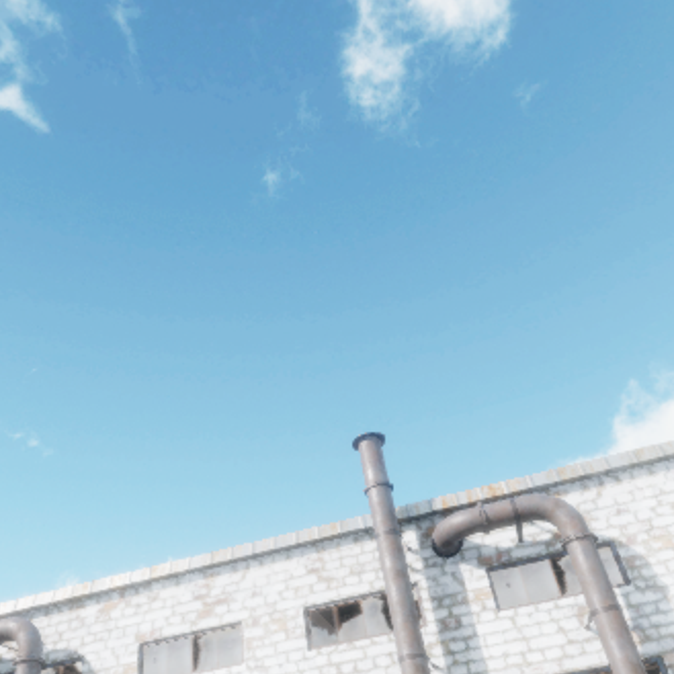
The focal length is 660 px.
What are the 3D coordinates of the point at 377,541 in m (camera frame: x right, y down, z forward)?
(0.93, 4.90, 14.89)

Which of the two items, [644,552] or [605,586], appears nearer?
[605,586]

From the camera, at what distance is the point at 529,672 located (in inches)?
529

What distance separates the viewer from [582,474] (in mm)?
15572

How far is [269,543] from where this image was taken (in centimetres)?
1654

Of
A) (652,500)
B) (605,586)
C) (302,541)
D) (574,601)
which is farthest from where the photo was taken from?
(302,541)

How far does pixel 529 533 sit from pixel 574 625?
2.23 meters

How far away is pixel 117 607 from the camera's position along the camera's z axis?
55.0 ft

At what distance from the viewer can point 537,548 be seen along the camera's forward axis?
15025 mm

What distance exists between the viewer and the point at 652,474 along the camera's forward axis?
1546 cm

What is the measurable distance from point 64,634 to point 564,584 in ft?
54.7

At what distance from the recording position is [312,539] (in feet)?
53.3

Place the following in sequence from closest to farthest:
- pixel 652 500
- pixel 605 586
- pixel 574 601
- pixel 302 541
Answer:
pixel 605 586 < pixel 574 601 < pixel 652 500 < pixel 302 541

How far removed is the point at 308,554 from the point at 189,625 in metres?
3.56

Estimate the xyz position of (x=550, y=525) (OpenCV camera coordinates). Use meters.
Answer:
(4.97, 4.57, 15.28)

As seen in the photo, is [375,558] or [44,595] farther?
[44,595]

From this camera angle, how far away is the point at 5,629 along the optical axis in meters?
15.8

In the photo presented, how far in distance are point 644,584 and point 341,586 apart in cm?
676

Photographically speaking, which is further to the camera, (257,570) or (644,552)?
(257,570)

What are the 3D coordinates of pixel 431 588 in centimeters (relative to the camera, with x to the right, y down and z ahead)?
(220, 607, 1503)

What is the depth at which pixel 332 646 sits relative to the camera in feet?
48.4

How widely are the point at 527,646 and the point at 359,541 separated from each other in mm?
4559

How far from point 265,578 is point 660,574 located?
9.15 m
